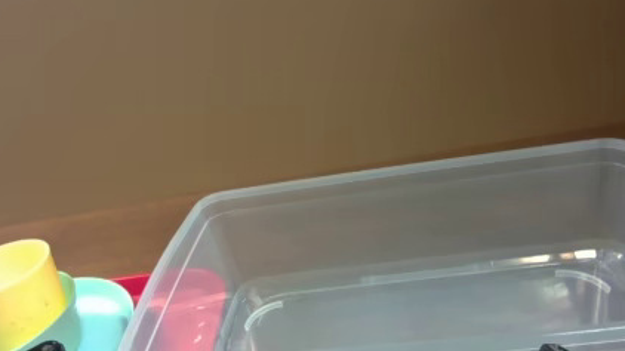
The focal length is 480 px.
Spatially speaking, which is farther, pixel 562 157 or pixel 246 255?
pixel 246 255

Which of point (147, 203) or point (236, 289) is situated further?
point (147, 203)

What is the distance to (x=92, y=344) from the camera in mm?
357

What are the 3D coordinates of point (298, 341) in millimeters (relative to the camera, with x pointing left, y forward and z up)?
(10, 352, -123)

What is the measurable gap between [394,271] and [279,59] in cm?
29.6

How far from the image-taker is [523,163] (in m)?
0.347

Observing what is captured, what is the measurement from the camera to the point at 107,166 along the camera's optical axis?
2.030ft

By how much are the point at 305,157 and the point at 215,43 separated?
17.7cm

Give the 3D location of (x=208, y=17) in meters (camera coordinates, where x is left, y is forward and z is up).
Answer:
(0.118, 0.543, 0.178)

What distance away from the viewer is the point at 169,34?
550 mm

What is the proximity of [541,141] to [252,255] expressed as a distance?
419 mm

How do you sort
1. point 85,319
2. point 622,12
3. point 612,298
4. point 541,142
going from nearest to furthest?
point 612,298 < point 85,319 < point 622,12 < point 541,142

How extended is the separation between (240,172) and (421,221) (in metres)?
0.314

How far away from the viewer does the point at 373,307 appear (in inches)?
14.56

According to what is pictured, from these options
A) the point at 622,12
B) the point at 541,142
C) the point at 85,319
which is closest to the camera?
the point at 85,319

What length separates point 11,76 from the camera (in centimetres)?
56.6

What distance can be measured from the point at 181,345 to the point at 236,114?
1.171ft

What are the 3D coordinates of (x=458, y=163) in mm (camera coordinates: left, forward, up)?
(-106, 353, 8)

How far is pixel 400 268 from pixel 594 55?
38.1 cm

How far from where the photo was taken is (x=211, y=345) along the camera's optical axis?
1.103ft

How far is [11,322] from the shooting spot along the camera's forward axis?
12.62 inches

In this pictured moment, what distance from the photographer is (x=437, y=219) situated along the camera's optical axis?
0.368 metres

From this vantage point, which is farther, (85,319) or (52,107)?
(52,107)
